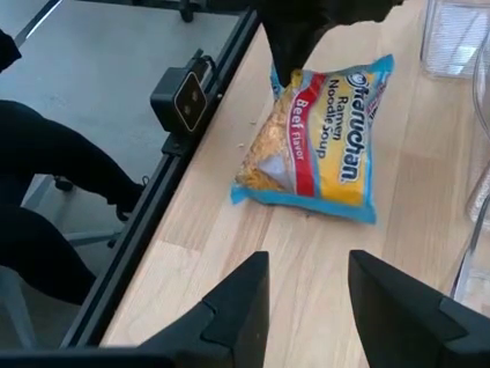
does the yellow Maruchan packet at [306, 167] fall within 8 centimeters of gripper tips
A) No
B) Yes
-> A)
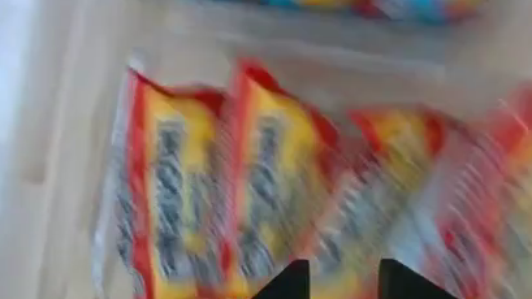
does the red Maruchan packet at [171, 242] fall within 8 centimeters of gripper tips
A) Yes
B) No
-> B)
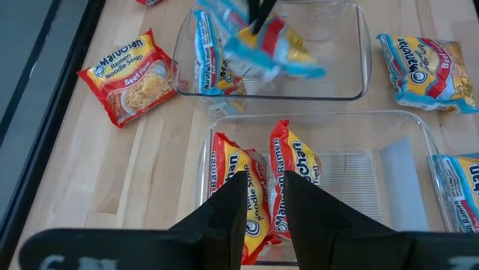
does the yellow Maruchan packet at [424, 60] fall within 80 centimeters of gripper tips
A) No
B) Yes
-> B)
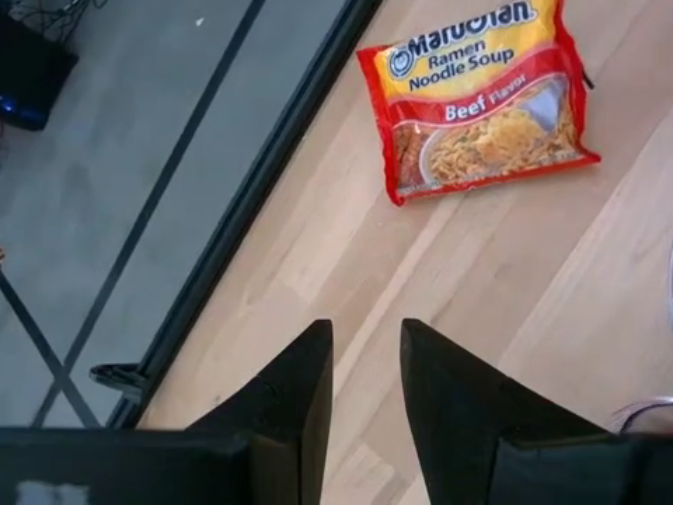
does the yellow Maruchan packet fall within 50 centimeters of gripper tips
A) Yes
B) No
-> A)
